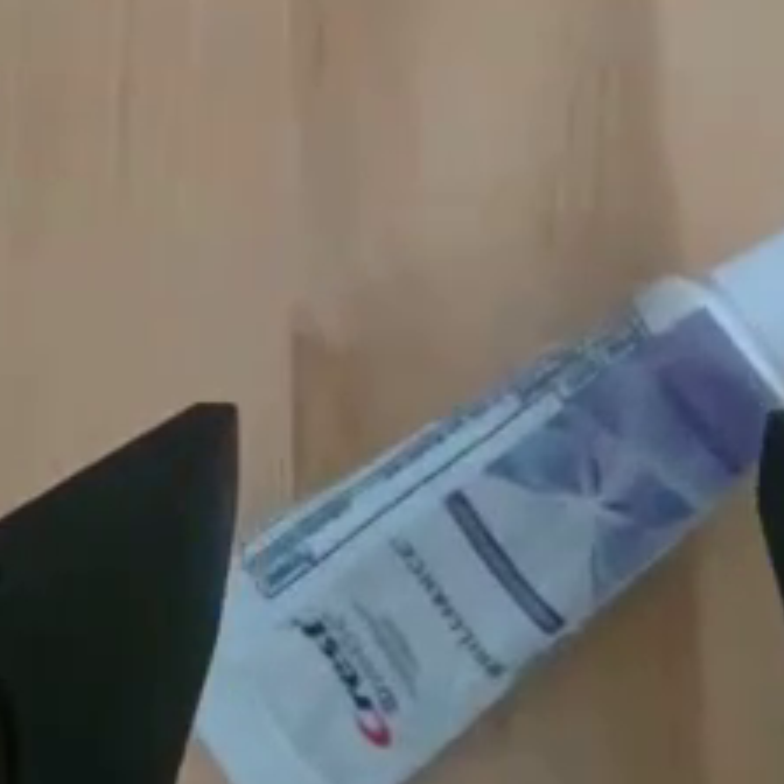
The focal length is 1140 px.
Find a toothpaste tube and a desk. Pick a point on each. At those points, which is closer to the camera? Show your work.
Toothpaste tube: at (537, 516), depth ≈ 12.4 cm
Desk: at (460, 5), depth ≈ 15.7 cm
Depths: 12.4 < 15.7
Closer: toothpaste tube
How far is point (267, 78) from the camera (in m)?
0.160
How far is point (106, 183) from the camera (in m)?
0.161
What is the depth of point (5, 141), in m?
0.166
